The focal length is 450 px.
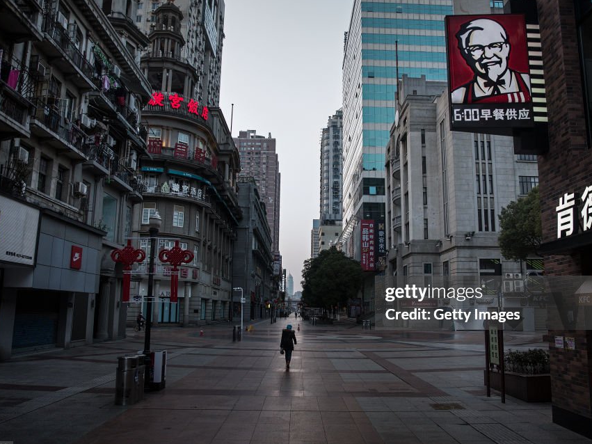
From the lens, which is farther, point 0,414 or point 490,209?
point 490,209

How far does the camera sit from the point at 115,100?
1106 inches

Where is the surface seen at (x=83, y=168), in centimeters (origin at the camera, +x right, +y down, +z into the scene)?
(-1154, -293, 2465)

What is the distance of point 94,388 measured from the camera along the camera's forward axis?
40.4 ft

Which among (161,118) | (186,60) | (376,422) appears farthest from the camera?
(186,60)

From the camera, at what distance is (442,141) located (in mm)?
54482

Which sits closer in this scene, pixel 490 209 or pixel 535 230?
pixel 535 230

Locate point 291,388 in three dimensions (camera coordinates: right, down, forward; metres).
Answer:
(-0.12, 4.84, 13.00)

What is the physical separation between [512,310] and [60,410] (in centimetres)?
1174

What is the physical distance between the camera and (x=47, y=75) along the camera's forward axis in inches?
827

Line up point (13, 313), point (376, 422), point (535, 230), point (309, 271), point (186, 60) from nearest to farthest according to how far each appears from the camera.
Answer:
point (376, 422) < point (13, 313) < point (535, 230) < point (186, 60) < point (309, 271)

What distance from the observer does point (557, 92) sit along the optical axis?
9.29m

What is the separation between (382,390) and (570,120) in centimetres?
855

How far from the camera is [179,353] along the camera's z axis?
21646mm

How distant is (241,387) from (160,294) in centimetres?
3610

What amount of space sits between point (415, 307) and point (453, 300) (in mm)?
1928

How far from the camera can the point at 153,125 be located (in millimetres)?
48599

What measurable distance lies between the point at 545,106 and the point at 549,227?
106 inches

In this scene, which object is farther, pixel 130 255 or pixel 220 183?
pixel 220 183

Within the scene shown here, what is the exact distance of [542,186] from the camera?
32.0 ft

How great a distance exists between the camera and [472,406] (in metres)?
10.9

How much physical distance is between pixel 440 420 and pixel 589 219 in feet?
16.5

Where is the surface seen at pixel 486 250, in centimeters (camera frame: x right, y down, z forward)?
(2100, 319, 4886)
